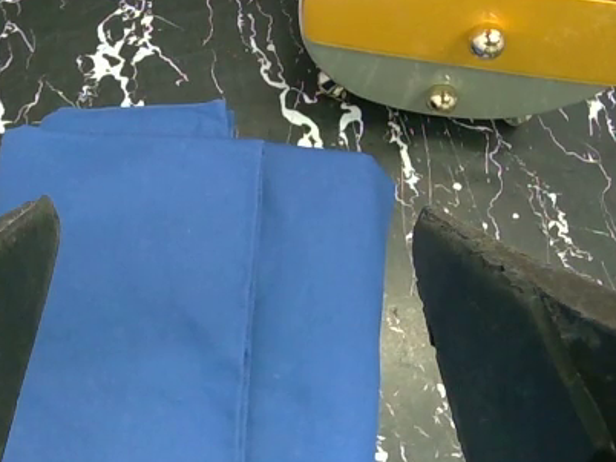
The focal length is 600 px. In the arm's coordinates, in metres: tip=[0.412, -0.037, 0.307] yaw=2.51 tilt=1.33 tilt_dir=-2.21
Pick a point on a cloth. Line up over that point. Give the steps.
Cloth: pixel (204, 373)
Going straight down, the gripper lands at: (216, 342)
Error right in the picture ≈ -0.006 m
Error up in the picture ≈ -0.017 m
Picture right, in the arm's axes = (cos(yaw), sin(yaw)) = (cos(2.51), sin(2.51)) = (-0.807, 0.590)
Picture up, in the arm's axes = (-sin(yaw), cos(yaw)) = (-0.590, -0.807)
Move = error right · picture right + error up · picture up = -0.006 · (-0.807, 0.590) + (-0.017) · (-0.590, -0.807) = (0.015, 0.010) m
New position = tip + move = (0.412, -0.037) + (0.015, 0.010) = (0.427, -0.027) m
Distance to move = √(0.015² + 0.010²) = 0.018 m
Lined up before moving (within 0.02 m)? 0.018 < 0.02, so yes
